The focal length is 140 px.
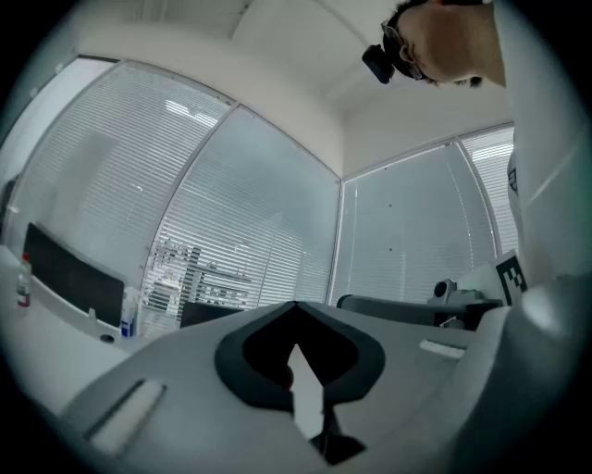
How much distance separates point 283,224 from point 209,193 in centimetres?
48.7

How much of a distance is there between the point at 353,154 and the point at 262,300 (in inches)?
68.01

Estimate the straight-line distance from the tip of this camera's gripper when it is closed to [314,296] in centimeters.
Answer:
100.1

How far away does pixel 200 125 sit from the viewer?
0.630 metres

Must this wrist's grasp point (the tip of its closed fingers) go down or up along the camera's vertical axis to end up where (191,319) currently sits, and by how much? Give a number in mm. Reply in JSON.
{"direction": "down", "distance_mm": 346}

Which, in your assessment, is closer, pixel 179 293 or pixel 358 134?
pixel 179 293

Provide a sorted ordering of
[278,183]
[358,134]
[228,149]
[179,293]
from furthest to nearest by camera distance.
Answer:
[358,134] → [278,183] → [228,149] → [179,293]

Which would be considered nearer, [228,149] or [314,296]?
[228,149]

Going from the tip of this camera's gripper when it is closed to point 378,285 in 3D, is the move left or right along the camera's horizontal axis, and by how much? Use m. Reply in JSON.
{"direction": "right", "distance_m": 0.552}

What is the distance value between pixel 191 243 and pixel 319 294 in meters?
0.938

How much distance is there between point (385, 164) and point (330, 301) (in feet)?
4.331

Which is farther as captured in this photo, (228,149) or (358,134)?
(358,134)

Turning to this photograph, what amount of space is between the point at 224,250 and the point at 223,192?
324 millimetres

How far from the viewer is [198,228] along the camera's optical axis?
61.9 cm

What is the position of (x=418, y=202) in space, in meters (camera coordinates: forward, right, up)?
(0.782, 0.857, 0.233)

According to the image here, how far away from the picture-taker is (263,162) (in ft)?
2.888

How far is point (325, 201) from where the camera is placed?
47.79 inches

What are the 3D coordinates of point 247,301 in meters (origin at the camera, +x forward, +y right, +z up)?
(0.721, -0.274, -0.371)

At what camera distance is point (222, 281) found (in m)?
0.659

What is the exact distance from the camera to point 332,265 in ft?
3.822

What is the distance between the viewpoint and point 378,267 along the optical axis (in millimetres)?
883

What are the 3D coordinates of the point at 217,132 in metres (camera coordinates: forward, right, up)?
(0.701, -0.497, 0.653)

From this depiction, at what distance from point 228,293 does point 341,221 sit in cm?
108.4

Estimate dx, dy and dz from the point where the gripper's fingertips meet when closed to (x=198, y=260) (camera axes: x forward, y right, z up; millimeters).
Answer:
(494, -491, -71)

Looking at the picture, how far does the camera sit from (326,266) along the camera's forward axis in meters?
1.132

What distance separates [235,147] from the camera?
0.770 metres

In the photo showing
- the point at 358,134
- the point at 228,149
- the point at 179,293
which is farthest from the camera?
the point at 358,134
